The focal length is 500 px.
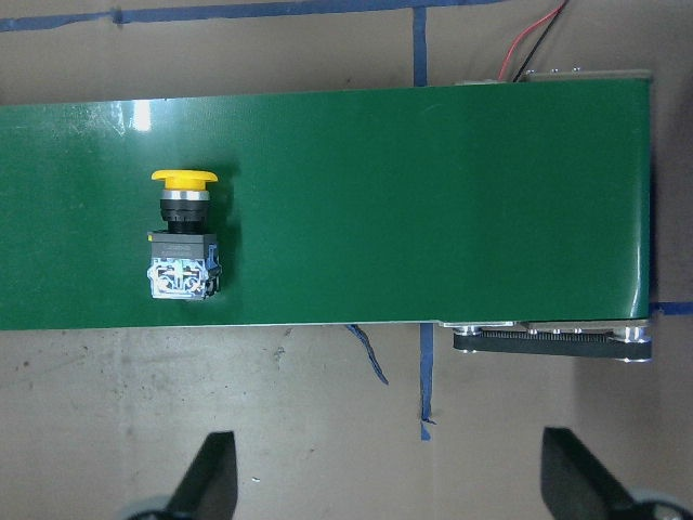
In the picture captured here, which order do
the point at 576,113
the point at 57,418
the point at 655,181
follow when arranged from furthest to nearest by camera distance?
the point at 57,418, the point at 655,181, the point at 576,113

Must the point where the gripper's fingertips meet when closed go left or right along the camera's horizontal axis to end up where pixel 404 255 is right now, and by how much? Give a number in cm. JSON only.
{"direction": "right", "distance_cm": 2.5}

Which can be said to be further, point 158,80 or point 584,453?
point 158,80

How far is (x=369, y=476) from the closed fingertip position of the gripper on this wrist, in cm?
28.0

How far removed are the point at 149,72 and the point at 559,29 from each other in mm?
316

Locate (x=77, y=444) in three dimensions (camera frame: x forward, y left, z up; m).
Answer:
(0.424, 0.229, -0.156)

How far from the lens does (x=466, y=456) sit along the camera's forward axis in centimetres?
40.8

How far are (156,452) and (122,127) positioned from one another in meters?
0.26

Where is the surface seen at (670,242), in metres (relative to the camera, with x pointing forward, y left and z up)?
(0.387, -0.248, 0.014)

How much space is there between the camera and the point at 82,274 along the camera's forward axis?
0.34 metres

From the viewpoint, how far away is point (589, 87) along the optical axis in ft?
1.03

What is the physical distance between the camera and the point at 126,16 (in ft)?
1.29

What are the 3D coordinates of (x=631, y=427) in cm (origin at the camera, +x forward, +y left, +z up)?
(39.9, -22.5, -13.3)

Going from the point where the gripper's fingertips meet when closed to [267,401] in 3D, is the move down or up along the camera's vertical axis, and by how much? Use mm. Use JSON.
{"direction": "down", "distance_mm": 58}

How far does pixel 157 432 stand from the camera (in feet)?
1.38

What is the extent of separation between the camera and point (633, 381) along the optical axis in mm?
397

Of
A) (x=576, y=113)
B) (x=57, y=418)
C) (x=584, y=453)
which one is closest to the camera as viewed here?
(x=584, y=453)

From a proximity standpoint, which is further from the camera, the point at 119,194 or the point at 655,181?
the point at 655,181

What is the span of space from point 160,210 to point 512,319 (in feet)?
0.80

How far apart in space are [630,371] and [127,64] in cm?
46.5

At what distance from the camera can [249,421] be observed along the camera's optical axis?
1.362ft

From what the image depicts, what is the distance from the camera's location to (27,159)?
1.111ft

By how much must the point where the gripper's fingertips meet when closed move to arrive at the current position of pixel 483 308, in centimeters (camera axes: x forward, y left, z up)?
(16.8, -7.6, 2.6)

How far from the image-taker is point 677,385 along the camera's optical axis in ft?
1.30

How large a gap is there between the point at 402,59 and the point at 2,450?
18.28 inches

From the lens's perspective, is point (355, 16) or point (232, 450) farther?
point (355, 16)

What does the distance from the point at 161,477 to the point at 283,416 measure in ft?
0.38
